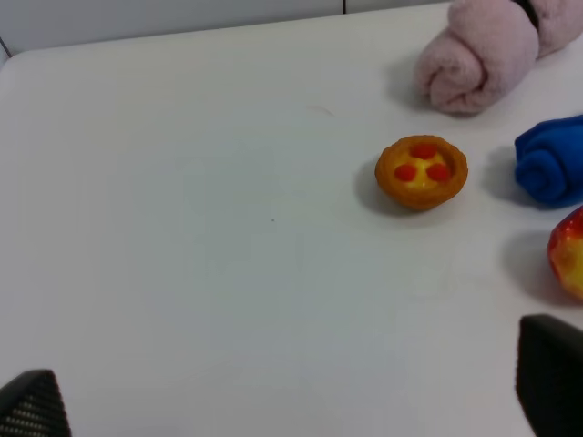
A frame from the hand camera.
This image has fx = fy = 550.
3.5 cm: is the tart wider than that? yes
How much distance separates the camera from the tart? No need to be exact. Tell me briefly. 46 cm from the camera.
